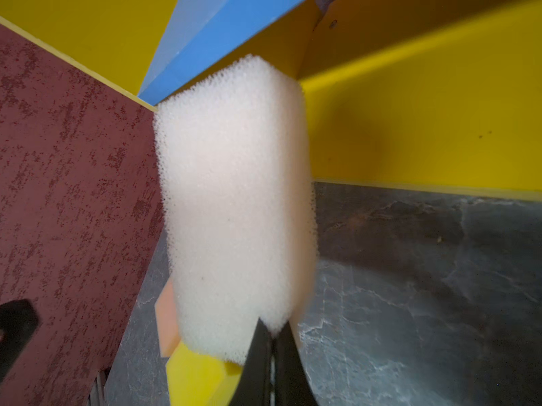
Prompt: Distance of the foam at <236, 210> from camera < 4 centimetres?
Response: No

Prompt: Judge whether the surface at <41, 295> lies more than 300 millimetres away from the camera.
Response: Yes

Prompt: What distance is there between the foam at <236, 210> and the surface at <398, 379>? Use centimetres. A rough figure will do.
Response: 13 centimetres

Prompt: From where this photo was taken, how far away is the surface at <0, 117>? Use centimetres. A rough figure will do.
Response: 34 centimetres

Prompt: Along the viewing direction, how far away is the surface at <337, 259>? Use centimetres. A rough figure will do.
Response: 17 centimetres

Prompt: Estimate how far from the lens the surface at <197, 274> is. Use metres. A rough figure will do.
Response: 0.11 metres

